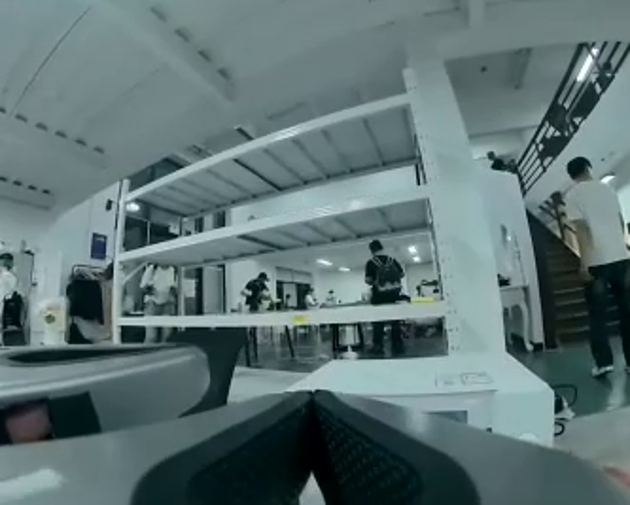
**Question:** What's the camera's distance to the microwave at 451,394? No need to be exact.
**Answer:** 0.4 m.

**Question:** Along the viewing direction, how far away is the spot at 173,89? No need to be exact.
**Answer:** 2.1 m.

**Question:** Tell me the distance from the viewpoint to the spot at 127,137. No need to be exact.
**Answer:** 2.6 m.

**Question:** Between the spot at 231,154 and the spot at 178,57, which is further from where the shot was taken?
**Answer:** The spot at 178,57.

